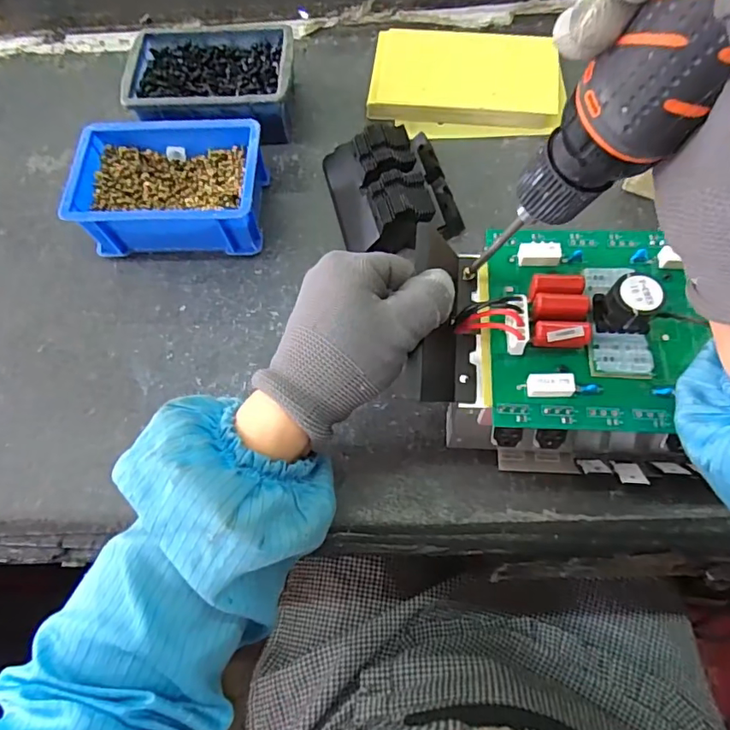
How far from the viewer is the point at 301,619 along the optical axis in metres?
0.482

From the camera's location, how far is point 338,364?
0.820 ft

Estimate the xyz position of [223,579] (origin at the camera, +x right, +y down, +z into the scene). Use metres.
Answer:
(-0.065, 0.099, 0.240)

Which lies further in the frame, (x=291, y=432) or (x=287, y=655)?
(x=287, y=655)

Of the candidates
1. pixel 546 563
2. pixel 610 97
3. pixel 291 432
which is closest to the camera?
pixel 610 97

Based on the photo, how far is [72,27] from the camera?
0.565 metres

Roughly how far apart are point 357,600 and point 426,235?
1.103ft

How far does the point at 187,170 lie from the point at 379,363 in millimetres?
297

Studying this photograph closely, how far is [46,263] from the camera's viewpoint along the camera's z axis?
0.439 meters

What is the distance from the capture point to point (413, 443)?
36.5 centimetres

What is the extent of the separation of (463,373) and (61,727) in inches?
9.86

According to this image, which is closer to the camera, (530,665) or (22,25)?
(530,665)

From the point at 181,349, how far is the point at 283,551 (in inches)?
8.34

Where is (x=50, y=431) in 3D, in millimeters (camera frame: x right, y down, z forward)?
(-228, 48, 376)

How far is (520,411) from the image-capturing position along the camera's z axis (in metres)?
0.271

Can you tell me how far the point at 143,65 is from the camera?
0.468 meters

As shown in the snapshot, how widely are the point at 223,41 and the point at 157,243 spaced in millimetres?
210

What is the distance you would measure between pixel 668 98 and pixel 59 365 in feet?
1.350

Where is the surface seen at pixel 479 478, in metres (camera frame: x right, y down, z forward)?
(0.077, 0.077, 0.351)

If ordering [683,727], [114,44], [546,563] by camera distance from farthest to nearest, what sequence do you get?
1. [114,44]
2. [683,727]
3. [546,563]

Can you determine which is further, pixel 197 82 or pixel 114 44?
pixel 114 44

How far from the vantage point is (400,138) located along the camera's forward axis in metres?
0.438

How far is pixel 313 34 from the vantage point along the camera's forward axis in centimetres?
54.2
